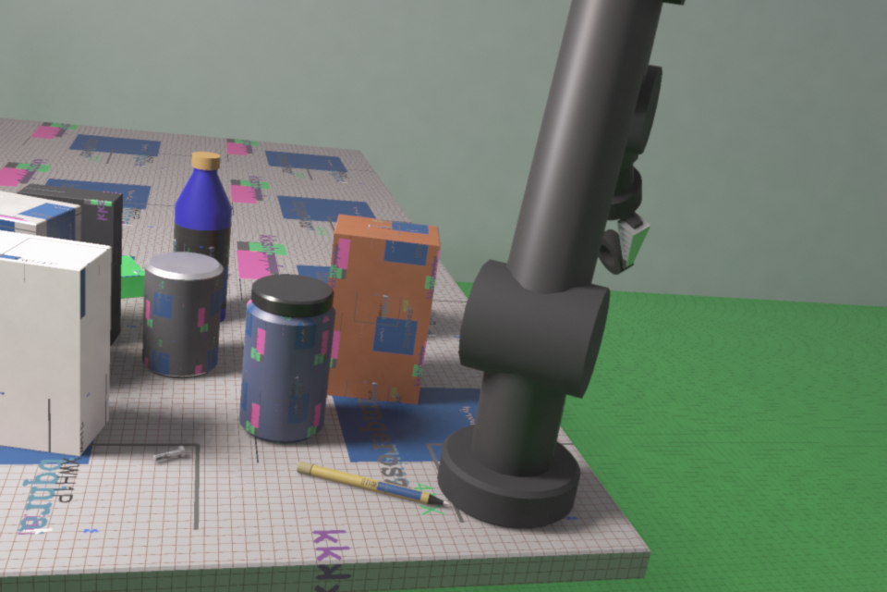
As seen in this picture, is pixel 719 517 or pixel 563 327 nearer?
pixel 563 327

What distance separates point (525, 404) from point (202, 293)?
0.344m

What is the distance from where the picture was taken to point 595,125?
0.679 m

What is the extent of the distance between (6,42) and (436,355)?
287.5 centimetres

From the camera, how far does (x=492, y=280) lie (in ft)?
2.282

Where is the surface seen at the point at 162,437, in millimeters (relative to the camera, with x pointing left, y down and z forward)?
(245, 123, 774)

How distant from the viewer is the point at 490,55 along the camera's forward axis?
361.9 cm

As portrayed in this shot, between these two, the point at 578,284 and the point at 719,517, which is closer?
the point at 578,284

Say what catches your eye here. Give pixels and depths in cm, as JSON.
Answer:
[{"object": "bolt", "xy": [177, 452], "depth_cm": 74.3}, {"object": "can", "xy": [181, 314], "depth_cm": 85.3}]

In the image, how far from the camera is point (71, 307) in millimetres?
683

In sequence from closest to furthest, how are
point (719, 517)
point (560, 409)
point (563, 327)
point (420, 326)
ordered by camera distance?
point (563, 327) < point (560, 409) < point (420, 326) < point (719, 517)

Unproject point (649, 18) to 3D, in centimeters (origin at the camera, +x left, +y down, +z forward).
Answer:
(-15.8, -21.4, 68.4)

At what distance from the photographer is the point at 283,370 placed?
2.495ft

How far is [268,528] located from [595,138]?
0.387 m

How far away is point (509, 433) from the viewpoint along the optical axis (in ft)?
2.343

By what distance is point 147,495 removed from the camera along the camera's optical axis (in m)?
0.691

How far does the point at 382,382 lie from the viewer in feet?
2.915

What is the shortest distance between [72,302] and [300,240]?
68.5cm
